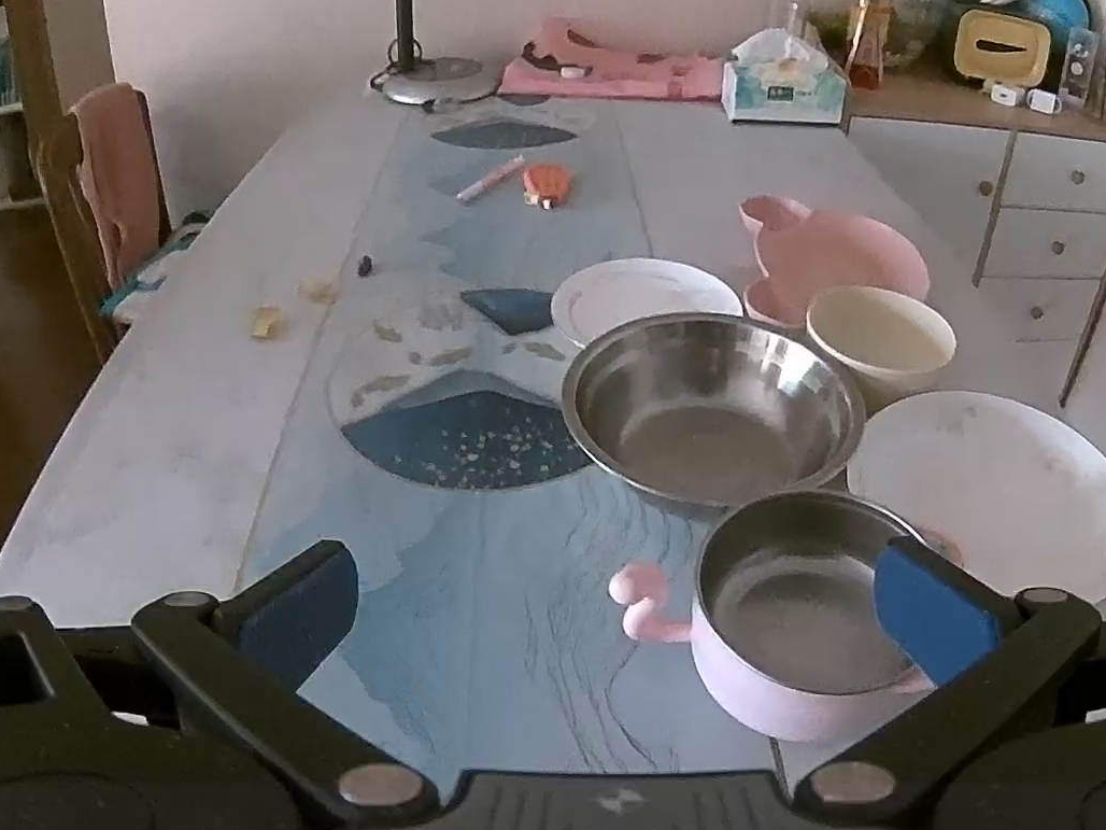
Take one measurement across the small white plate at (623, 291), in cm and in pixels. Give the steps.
Real size ≈ 15.4 cm
Edge pixels: (552, 312), (720, 279)
Size in the image = sqrt((720 - 552)^2 + (312 - 279)^2) = 171 px
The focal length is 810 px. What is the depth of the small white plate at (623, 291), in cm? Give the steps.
Distance from the camera = focal length * real size / size in the image = 810 * 15.4 / 171 = 72.9 cm
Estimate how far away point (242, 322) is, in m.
0.661
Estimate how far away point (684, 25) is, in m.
1.371
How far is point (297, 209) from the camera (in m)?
0.847
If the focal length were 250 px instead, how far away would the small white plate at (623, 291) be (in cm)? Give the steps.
Distance from the camera = focal length * real size / size in the image = 250 * 15.4 / 171 = 22.5 cm
